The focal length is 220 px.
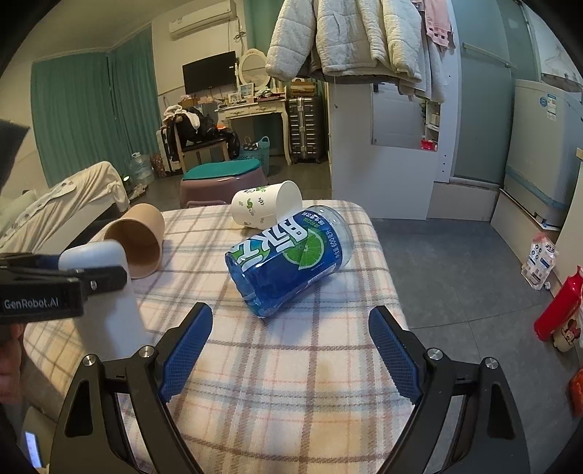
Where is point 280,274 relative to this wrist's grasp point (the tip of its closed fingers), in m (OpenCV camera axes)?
(-0.009, -0.014, 0.044)

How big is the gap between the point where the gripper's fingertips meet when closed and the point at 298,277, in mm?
54

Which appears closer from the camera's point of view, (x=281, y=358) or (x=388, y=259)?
(x=281, y=358)

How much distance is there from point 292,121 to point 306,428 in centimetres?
231.4

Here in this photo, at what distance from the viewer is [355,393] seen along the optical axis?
13.3cm

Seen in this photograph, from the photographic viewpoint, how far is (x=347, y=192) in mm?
1196

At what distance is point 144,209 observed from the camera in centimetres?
26.7

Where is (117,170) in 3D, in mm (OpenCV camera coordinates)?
(-2818, -1208, 2671)

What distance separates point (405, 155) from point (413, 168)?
0.304ft

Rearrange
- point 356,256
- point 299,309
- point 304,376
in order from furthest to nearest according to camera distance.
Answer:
1. point 356,256
2. point 299,309
3. point 304,376

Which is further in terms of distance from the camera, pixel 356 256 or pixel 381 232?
pixel 381 232

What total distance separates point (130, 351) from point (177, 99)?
127.50 inches

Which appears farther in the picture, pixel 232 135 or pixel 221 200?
pixel 232 135

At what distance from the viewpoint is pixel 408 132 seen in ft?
3.691

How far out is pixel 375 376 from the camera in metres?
0.141

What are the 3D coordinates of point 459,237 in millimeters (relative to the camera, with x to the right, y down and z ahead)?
(987, -43, 1050)

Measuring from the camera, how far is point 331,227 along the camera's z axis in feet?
0.645

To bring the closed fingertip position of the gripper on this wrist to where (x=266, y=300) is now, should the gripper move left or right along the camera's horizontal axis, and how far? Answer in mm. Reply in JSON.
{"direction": "left", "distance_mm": 20}

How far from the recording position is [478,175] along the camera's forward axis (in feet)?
3.339

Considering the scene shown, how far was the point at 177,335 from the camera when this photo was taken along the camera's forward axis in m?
0.080

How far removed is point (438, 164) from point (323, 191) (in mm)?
857

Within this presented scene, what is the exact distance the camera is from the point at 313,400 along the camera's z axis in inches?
5.21

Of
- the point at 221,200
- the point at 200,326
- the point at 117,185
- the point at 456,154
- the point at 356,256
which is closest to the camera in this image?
the point at 200,326

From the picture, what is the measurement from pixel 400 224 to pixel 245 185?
0.931 meters

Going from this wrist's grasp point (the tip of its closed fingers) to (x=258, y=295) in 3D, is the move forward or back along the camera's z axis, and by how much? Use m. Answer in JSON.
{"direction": "forward", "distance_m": 0.034}

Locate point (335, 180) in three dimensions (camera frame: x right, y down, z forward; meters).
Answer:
(0.237, -0.347, 1.166)

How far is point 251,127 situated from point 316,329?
259.1 cm
